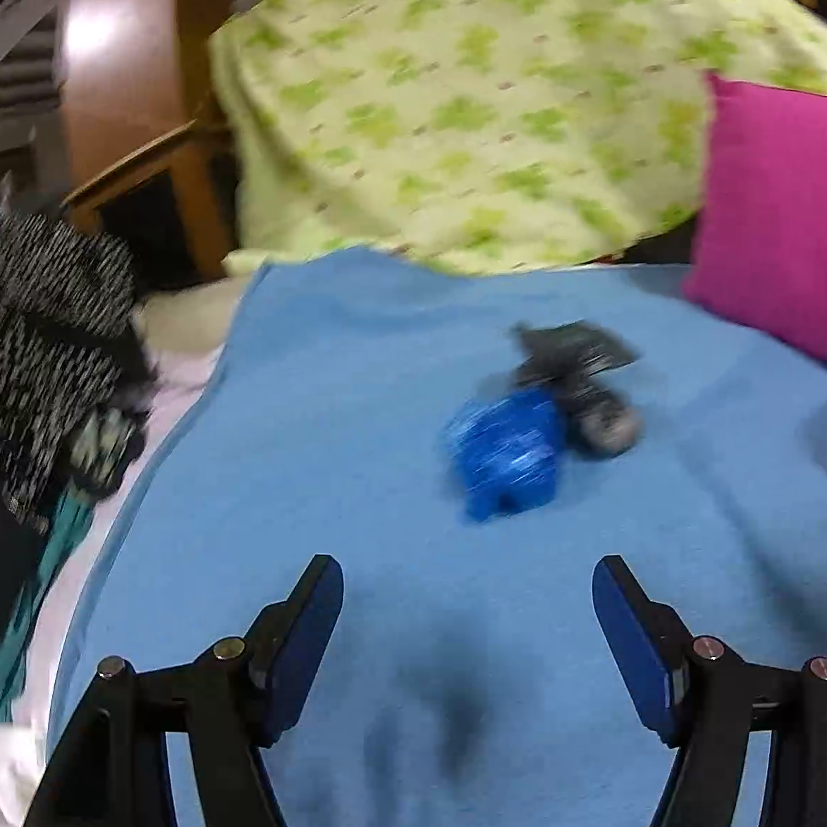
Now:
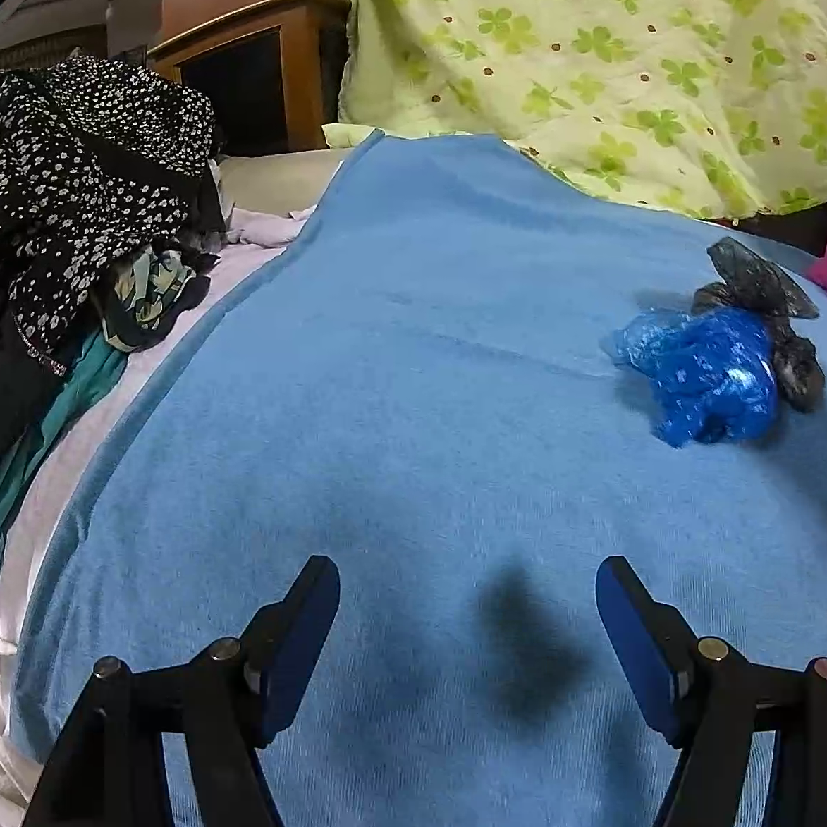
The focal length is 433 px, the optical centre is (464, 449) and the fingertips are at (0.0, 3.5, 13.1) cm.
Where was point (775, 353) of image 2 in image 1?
[576, 415]
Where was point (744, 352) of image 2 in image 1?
[515, 436]
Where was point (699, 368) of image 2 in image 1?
[476, 462]
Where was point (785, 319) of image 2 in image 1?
[589, 379]
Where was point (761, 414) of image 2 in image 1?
[538, 486]
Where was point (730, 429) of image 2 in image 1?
[520, 502]
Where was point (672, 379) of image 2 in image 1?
[463, 473]
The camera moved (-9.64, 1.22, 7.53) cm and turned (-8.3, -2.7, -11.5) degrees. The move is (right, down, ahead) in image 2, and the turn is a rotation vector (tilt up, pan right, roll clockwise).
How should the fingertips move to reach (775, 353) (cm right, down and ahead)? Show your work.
Match in image 1: (576, 415)
Lens distortion: too large to triangulate
Depth by eye ~ 22.2 cm
Right of the camera ~ 20.1 cm
Down from the camera ~ -6.2 cm
From the fingertips = (right, down, depth) - fingertips = (20.1, -6.2, 22.2) - (0.0, 3.5, 13.1) = (20.1, -9.7, 9.1) cm
If I closed now, would that point be between the fingertips? no
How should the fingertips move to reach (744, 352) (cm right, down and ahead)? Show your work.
Match in image 1: (515, 436)
Lens distortion: too large to triangulate
Depth by eye ~ 18.4 cm
Right of the camera ~ 14.3 cm
Down from the camera ~ -5.0 cm
From the fingertips = (right, down, depth) - fingertips = (14.3, -5.0, 18.4) - (0.0, 3.5, 13.1) = (14.3, -8.5, 5.3) cm
If I closed now, would that point be between the fingertips? no
